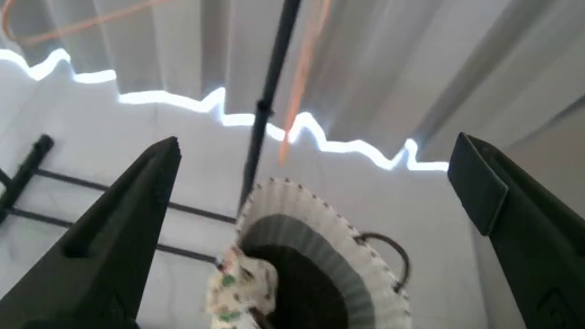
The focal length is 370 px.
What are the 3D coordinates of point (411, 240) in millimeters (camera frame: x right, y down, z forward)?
(431, 274, 1332)

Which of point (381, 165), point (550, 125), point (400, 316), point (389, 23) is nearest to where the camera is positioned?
point (400, 316)

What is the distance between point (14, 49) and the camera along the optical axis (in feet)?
4.08

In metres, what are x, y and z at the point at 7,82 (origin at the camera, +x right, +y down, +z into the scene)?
(-1.020, -0.292, 1.266)

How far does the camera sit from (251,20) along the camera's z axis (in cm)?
103.8

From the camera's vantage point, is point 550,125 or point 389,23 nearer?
point 389,23

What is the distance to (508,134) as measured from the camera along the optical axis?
128.1cm

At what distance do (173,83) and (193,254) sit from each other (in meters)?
0.61

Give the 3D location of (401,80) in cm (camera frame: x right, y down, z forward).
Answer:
(34.2, -26.4, 114.1)

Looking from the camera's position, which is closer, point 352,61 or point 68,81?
point 352,61

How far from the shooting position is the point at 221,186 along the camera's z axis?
4.195ft

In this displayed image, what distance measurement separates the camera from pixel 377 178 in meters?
1.42

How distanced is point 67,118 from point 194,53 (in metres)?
0.52

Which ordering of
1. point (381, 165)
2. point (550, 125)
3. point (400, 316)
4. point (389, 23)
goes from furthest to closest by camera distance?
1. point (381, 165)
2. point (550, 125)
3. point (389, 23)
4. point (400, 316)

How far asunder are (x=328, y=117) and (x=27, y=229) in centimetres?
103.0

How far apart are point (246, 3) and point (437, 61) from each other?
22.52 inches

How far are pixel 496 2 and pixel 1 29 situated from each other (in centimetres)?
149.5

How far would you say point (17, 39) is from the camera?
119.6cm

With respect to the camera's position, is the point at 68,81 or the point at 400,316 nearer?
the point at 400,316

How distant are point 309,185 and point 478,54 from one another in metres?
0.69

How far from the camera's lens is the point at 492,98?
3.772 feet

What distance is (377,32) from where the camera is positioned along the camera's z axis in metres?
1.00

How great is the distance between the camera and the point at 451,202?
4.724ft
